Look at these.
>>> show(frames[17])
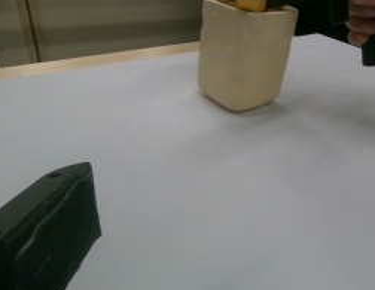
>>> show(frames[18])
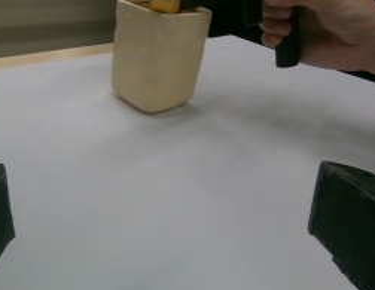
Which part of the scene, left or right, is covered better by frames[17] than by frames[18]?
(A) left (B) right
A
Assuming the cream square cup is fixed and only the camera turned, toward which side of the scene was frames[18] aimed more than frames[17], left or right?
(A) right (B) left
A
